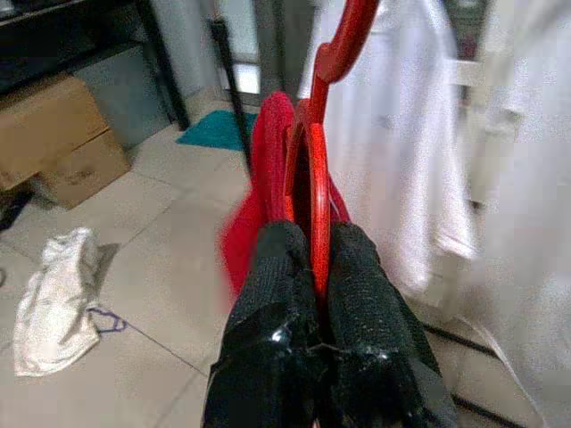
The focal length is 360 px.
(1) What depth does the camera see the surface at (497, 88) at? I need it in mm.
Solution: 477 mm from the camera.
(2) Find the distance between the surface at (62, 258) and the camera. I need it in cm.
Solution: The depth is 110.2 cm.
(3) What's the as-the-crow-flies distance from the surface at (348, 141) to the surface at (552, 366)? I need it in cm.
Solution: It comes to 49.3 cm.
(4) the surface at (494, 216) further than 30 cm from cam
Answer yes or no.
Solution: yes
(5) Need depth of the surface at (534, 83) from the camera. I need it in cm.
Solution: Depth: 44.1 cm.
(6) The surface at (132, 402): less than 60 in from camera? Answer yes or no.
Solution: yes
